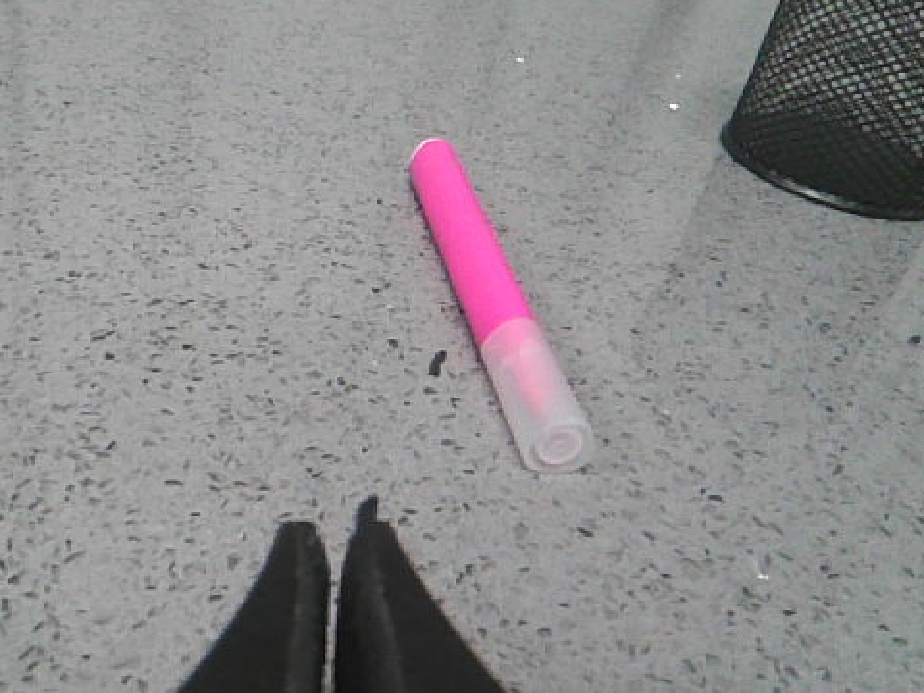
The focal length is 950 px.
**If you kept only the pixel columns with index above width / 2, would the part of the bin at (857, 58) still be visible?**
yes

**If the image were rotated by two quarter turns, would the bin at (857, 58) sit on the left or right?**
left

